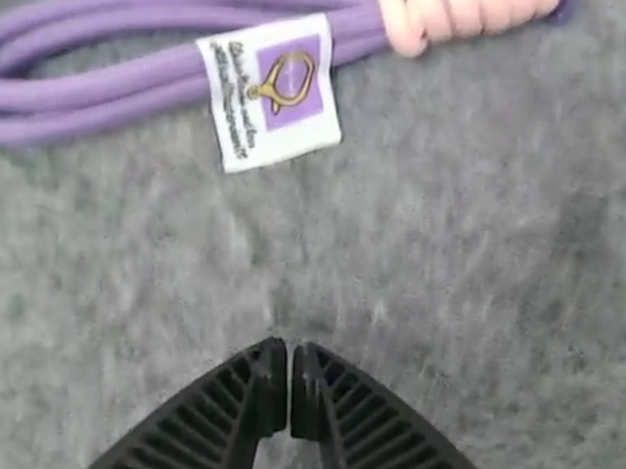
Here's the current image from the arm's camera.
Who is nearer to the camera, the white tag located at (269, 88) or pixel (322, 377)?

pixel (322, 377)

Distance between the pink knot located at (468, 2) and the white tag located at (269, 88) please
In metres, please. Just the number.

0.049

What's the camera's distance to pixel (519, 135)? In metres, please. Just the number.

0.149

